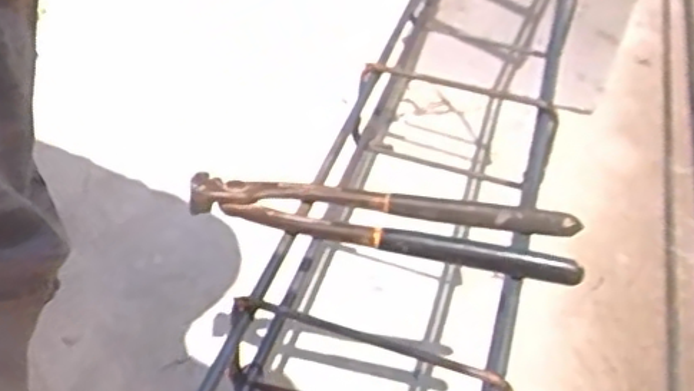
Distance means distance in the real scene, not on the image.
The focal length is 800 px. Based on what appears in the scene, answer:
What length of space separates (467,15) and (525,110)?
5.68 inches

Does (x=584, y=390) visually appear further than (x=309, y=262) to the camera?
Yes

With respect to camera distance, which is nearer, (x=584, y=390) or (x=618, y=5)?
(x=584, y=390)

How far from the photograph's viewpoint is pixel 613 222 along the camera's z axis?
34.64 inches

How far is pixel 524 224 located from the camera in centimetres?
45.4

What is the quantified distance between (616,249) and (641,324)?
0.334ft

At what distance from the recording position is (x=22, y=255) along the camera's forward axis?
0.710 feet

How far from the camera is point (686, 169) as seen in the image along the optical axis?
937 mm

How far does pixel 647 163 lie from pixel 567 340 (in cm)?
30.4

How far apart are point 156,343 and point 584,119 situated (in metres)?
0.593

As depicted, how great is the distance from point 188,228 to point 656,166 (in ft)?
1.785

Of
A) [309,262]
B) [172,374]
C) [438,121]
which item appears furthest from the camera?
[438,121]

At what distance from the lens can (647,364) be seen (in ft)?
2.377

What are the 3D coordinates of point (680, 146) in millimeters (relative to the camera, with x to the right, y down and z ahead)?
(398, -58, 962)

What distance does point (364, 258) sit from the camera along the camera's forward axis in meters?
0.822

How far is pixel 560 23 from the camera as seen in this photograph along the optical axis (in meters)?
0.704

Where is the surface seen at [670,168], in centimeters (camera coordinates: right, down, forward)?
(37.5, -3.2, 93.4)

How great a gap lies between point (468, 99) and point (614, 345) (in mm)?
360

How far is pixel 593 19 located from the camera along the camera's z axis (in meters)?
0.933

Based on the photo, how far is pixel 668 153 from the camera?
951mm

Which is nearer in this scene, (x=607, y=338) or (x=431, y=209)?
(x=431, y=209)

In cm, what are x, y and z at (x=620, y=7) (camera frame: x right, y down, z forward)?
(30.0, -20.6, 88.4)

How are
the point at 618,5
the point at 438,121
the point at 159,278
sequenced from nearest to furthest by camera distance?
1. the point at 159,278
2. the point at 618,5
3. the point at 438,121
